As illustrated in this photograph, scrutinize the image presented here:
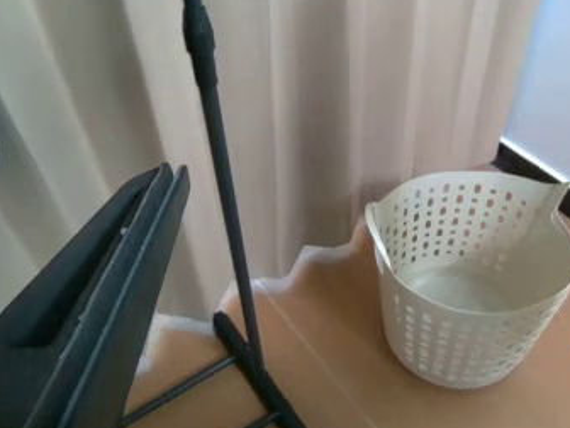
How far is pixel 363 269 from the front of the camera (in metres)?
1.40

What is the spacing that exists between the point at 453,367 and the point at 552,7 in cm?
87.6

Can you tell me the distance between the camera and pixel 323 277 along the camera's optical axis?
1.39 meters

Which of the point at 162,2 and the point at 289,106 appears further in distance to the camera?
the point at 289,106

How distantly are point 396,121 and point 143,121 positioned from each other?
575 millimetres

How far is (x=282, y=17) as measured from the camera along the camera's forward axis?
0.91 metres

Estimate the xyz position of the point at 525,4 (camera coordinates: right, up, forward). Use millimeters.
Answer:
(534, 468, 1175)

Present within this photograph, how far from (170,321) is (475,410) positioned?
0.69m

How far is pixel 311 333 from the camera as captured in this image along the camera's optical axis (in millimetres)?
1270

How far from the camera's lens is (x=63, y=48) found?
0.82m

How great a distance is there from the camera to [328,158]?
3.875ft

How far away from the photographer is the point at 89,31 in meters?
0.79

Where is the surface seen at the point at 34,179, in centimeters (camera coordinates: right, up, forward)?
(-36.1, 5.1, 85.0)

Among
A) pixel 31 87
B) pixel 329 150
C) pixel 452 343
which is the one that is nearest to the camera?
pixel 31 87

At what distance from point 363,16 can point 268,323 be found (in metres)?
0.71

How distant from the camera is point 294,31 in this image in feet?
3.12

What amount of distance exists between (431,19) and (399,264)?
0.54 meters

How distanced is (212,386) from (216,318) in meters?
0.15

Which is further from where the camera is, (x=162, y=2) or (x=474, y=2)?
(x=474, y=2)

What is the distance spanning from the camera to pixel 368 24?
100.7 cm

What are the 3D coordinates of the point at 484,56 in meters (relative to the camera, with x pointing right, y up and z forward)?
(0.459, 0.362, 1.229)

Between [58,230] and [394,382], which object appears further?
[394,382]

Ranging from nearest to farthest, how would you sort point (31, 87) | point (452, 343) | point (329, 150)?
point (31, 87)
point (452, 343)
point (329, 150)
